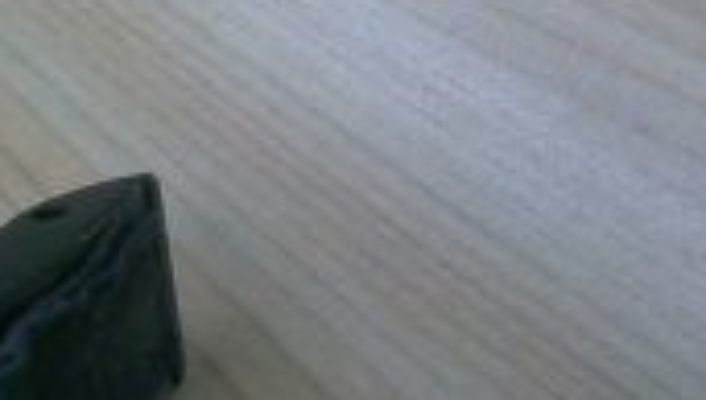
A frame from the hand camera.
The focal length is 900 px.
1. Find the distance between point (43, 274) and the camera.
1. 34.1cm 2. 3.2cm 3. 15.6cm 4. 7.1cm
4.
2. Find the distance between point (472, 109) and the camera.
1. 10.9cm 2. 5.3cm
1.
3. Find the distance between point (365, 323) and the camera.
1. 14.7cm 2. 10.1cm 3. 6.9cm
2.
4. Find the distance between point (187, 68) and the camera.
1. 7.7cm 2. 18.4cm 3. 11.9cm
3.
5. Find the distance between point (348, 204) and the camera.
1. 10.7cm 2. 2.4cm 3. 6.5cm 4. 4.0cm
1.
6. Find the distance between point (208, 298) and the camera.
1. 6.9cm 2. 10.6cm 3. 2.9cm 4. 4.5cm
2.
